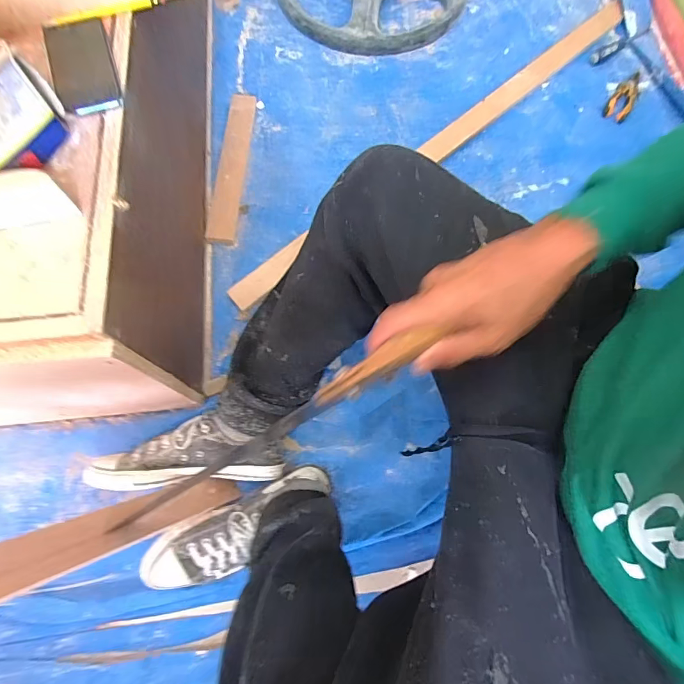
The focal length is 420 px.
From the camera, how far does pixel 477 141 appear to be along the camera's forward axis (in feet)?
2.987

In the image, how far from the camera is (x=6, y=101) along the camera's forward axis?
0.417 meters

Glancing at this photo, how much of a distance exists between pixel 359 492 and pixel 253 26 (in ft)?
3.570

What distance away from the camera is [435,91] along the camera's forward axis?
94.7 cm

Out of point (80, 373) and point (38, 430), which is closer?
point (80, 373)

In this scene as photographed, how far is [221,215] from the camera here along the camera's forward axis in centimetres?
84.0

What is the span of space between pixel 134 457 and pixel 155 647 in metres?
0.274

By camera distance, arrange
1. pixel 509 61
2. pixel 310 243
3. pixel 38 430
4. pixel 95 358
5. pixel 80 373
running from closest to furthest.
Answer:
pixel 95 358 < pixel 80 373 < pixel 310 243 < pixel 38 430 < pixel 509 61

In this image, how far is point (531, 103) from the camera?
0.940 m

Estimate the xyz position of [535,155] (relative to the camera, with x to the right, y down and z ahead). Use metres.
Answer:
(0.419, -0.406, 0.903)

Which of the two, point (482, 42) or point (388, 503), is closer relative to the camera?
point (388, 503)

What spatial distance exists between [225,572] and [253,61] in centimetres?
106.0

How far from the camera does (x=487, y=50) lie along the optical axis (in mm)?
986

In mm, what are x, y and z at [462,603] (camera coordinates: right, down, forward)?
(88, 189, 302)

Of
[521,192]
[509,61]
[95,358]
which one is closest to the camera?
[95,358]

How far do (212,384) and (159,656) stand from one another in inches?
15.72

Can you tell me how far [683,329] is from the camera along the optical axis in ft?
0.854

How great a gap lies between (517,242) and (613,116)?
0.870 m

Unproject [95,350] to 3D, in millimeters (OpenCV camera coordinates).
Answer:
(-250, 9, 429)

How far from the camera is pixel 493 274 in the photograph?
1.030 feet

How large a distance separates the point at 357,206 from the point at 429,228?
9.3 cm

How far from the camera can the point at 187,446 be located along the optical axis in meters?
0.620

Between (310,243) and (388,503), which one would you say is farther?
(388,503)
